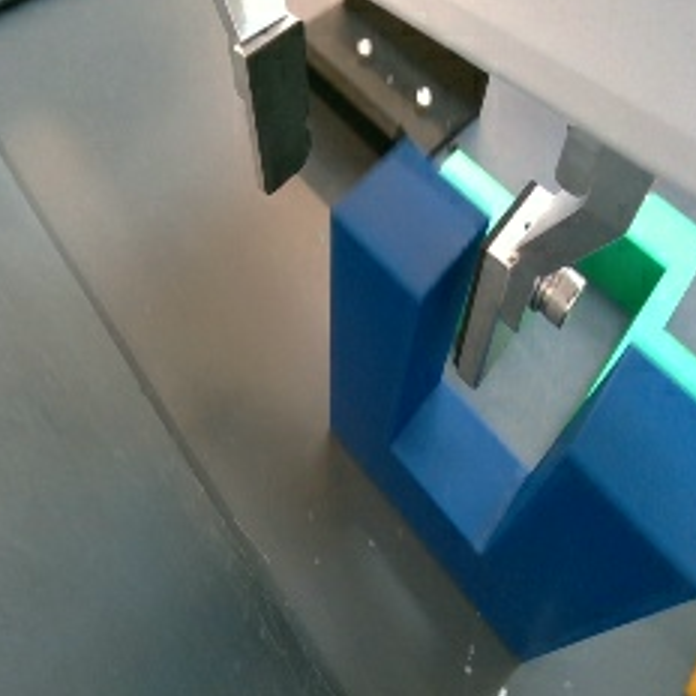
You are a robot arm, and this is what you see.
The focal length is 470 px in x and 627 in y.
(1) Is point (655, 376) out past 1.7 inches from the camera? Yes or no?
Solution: Yes
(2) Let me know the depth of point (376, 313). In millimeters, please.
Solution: ~128 millimeters
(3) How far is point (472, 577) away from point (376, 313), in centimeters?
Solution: ~8.6 centimeters
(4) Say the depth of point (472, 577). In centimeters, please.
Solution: ~16.6 centimeters
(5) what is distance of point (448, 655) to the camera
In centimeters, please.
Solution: ~17.2 centimeters
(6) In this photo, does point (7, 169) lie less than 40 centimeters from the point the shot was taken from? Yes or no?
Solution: Yes
